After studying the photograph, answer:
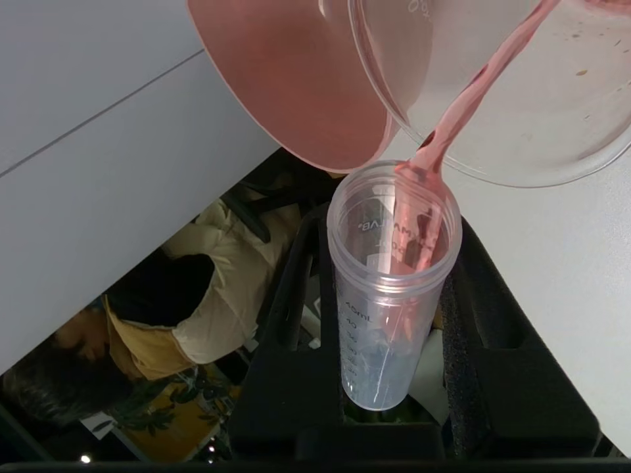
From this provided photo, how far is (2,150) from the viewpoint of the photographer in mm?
326

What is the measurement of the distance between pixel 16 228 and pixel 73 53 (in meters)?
0.18

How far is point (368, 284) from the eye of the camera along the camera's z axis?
3.95 inches

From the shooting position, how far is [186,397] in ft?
9.08

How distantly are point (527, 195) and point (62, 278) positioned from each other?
1.754ft

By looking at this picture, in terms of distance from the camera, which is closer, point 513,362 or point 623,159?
point 513,362

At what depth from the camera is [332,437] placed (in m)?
0.06

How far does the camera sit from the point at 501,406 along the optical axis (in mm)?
66

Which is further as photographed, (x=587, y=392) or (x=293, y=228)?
(x=293, y=228)

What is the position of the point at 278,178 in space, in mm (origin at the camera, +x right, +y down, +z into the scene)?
(-92, -149, 1094)

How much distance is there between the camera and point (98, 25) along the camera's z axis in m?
0.31

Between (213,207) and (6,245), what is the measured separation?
0.68 meters

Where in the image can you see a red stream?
[459,112]

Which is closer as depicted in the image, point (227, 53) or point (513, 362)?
point (513, 362)

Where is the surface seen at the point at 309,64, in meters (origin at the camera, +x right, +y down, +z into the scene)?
(-0.003, -0.114, 0.281)

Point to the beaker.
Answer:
(563,118)

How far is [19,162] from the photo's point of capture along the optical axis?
349 mm

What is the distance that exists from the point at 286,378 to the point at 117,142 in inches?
16.28

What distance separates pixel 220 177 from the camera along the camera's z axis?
710 mm
